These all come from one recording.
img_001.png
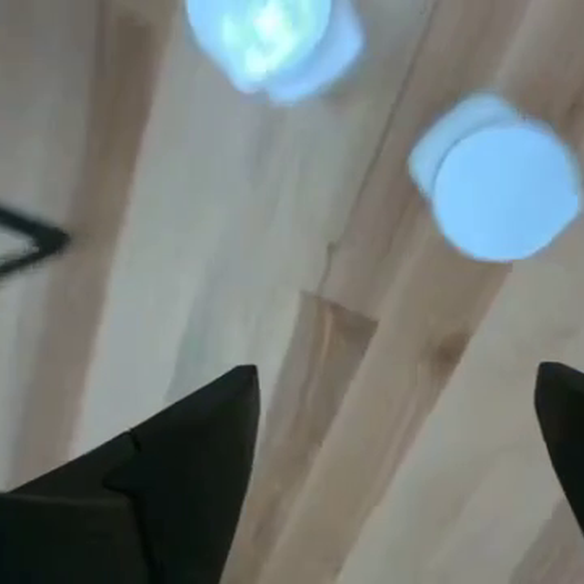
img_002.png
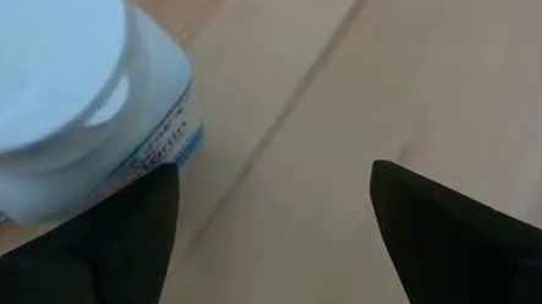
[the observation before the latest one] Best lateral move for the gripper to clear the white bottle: left.
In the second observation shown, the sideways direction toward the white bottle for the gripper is left.
